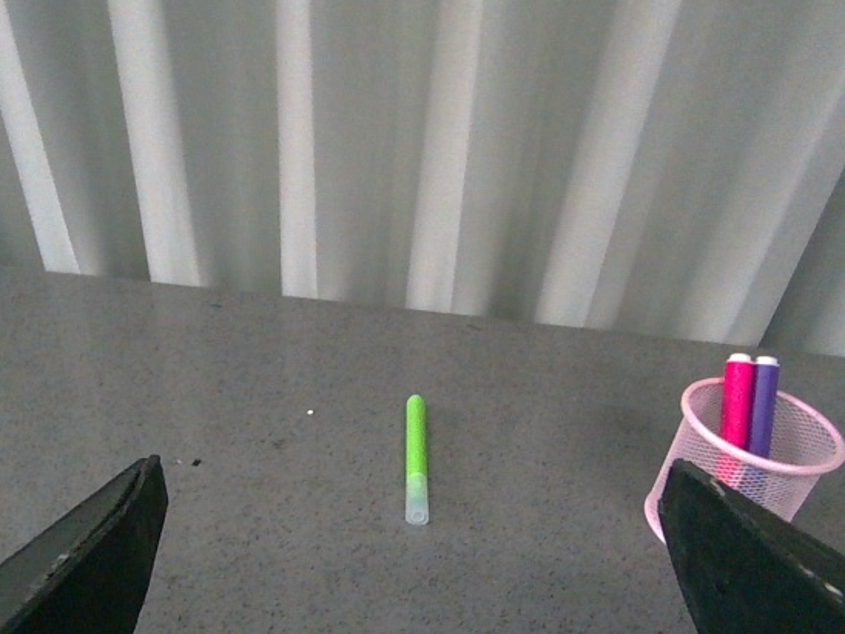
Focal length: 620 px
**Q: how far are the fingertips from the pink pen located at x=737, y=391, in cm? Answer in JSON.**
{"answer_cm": 36.3}

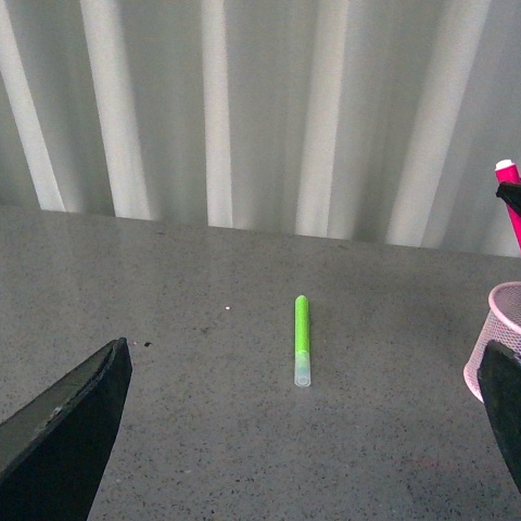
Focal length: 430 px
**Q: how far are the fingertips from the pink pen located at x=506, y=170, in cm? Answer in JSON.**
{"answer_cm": 29.8}

